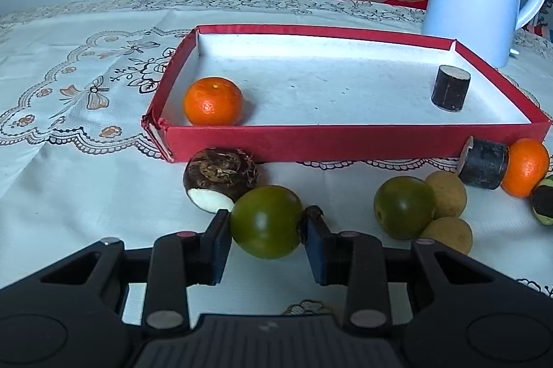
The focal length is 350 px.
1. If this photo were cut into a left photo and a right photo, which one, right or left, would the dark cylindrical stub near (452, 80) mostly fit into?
right
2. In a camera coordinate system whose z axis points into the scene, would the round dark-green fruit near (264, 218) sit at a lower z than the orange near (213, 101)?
yes
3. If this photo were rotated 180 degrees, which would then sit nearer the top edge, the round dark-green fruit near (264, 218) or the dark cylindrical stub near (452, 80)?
the round dark-green fruit
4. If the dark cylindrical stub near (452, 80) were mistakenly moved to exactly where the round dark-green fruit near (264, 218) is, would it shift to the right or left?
left
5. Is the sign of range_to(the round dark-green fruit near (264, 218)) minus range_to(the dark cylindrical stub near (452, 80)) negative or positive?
negative
